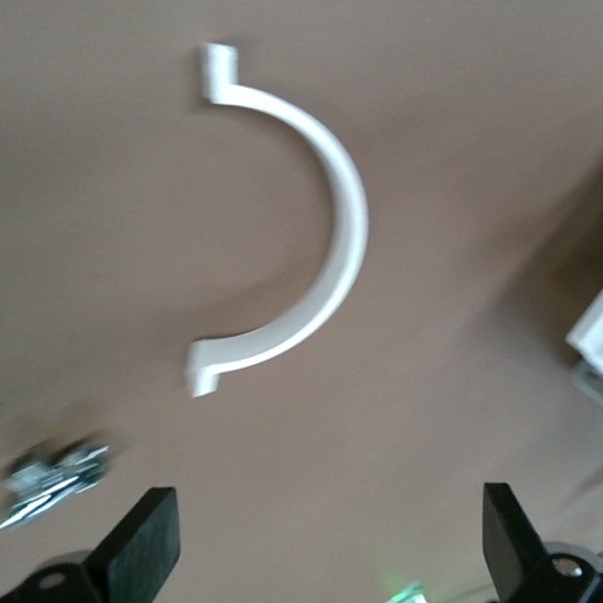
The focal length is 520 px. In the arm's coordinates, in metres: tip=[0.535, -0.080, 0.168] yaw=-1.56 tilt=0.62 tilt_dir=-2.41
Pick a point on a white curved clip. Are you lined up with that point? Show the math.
White curved clip: pixel (218, 356)
Going straight down, the gripper lands at: (217, 270)
Offset right in the image: about -0.011 m
Offset up in the image: about -0.049 m
Image right, in the arm's axes = (cos(yaw), sin(yaw)) = (cos(-1.56), sin(-1.56)) = (0.011, -1.000)
Image up, in the arm's axes = (-sin(yaw), cos(yaw)) = (1.000, 0.011)
Move = offset right * image right + offset up * image up = -0.011 * (0.011, -1.000) + (-0.049) * (1.000, 0.011) = (-0.049, 0.010) m
New position = tip + move = (0.535, -0.080) + (-0.049, 0.010) = (0.486, -0.070) m
Distance to move = sqrt((-0.049)^2 + 0.010^2) = 0.050 m
Lined up (within 0.02 m)? 0.050 >= 0.02, so no
